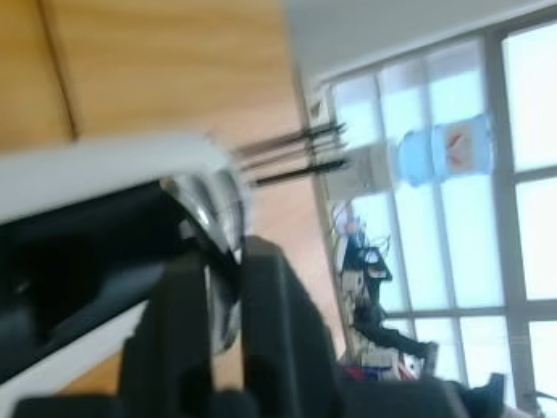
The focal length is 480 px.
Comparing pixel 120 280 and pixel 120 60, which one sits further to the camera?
pixel 120 60

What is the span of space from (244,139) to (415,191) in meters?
1.791

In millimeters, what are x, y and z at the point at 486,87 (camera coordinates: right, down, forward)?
(858, -491, 2247)

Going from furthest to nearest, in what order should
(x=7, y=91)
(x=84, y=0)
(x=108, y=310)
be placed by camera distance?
(x=84, y=0) > (x=7, y=91) > (x=108, y=310)

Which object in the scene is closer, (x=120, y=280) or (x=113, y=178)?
(x=120, y=280)

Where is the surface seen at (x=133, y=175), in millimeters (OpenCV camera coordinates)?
(-66, -16, 217)

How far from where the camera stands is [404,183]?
236.1 cm

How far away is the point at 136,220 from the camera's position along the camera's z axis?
0.199 m

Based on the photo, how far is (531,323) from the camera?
92.87 inches

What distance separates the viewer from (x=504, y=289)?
7.798 feet

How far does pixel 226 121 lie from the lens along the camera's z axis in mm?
733

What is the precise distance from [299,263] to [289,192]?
13.3 cm

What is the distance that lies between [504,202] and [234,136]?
6.175 ft

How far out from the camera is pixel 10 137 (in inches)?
15.42

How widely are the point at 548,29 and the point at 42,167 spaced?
7.701 feet

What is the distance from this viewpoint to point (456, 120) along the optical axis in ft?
7.593

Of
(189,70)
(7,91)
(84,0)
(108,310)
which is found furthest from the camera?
(189,70)

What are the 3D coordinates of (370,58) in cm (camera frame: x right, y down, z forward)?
(38.4, -63.3, 226.3)

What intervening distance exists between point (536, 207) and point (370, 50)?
985 millimetres

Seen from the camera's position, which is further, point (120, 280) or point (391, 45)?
point (391, 45)

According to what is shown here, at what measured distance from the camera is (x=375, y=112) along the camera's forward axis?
2.417 m

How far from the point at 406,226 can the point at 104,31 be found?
7.017 feet

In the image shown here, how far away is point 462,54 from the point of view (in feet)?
7.402
